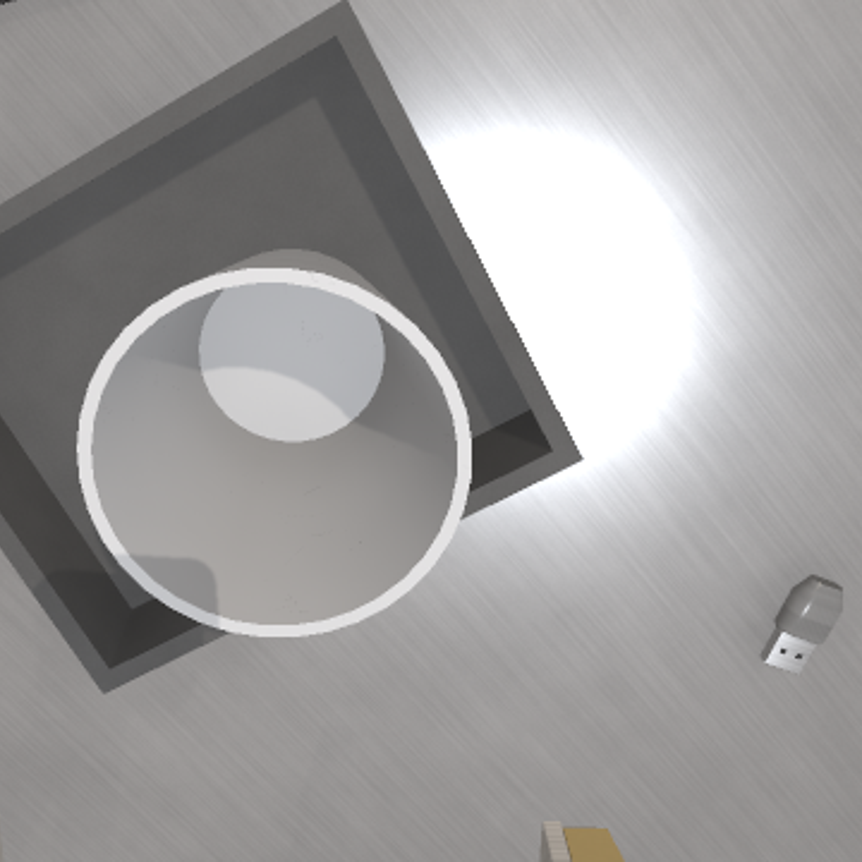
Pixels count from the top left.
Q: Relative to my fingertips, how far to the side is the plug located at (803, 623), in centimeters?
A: My estimate is 14.6 cm to the right.
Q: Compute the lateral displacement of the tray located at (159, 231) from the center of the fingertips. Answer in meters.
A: It's 0.043 m to the left.
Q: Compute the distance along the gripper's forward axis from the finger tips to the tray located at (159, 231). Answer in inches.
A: 7.4 in forward.
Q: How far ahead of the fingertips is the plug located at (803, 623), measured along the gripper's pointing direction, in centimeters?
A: 18.3 cm from the fingertips.
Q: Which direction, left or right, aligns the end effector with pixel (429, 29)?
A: It's right for pixel (429, 29).
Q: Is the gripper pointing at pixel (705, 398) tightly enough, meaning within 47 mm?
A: no
